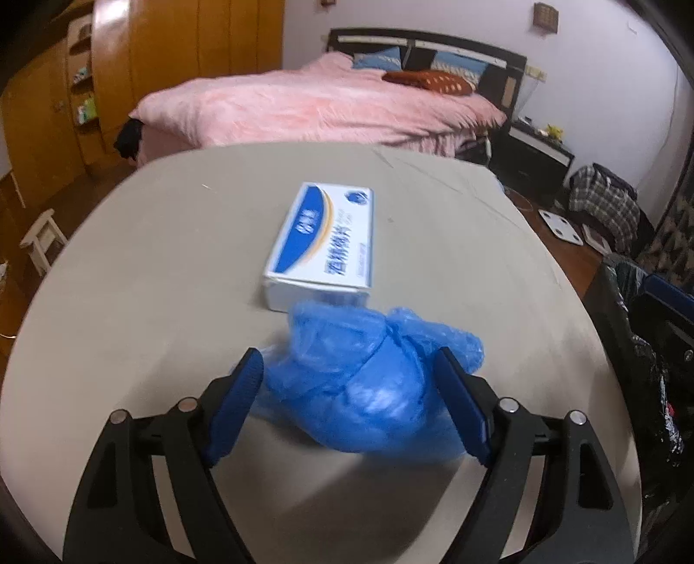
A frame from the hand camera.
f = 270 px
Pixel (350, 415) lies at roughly 82 millimeters from the camera.
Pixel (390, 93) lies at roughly 770 millimeters from the camera.
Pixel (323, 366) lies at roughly 90 millimeters from the camera.
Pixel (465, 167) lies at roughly 342 millimeters from the camera.
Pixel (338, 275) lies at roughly 135 millimeters from the camera.
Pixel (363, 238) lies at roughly 155 millimeters from the camera.
